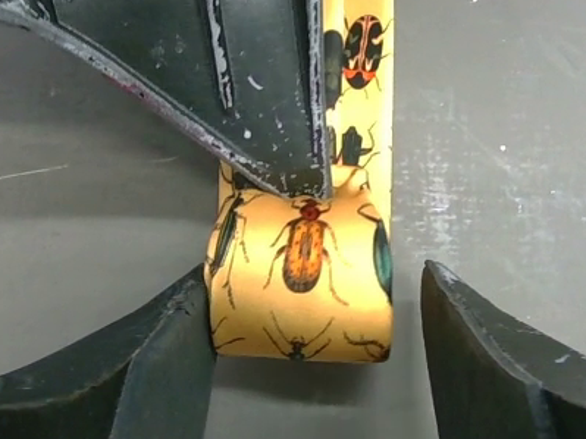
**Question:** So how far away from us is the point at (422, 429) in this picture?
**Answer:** I'd say 150 millimetres.

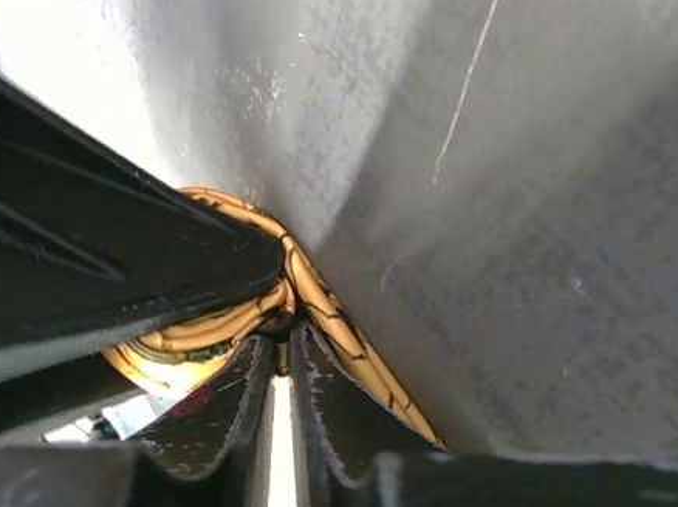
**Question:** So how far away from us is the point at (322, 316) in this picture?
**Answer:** I'd say 131 millimetres.

